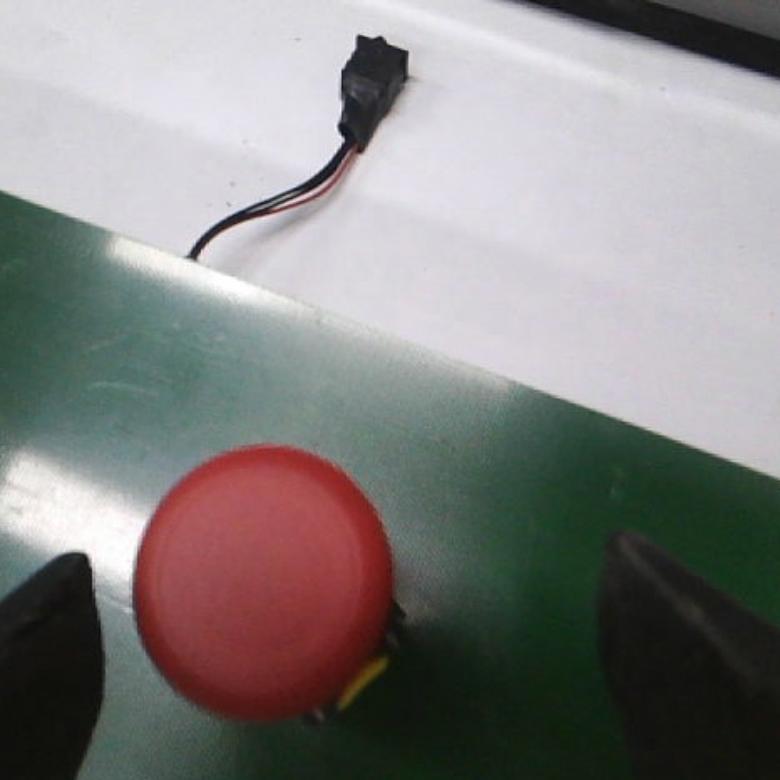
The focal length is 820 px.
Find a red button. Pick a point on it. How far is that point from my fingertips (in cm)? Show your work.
Where the fingertips would meet: at (362, 609), depth: about 11.7 cm
Red button: at (263, 573), depth: about 10.5 cm
Ahead = object depth - fingertip depth = 10.5 - 11.7 = -1.2 cm
Right of the fingertips: about -1.3 cm
Down from the fingertips: about -0.8 cm
Distance = sqrt(ahead^2 + right^2 + down^2) = sqrt((-1.2)^2 + (-1.3)^2 + (-0.8)^2) = 1.9 cm
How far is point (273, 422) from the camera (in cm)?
20.1
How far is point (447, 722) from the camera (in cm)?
17.9
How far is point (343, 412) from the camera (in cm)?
20.1
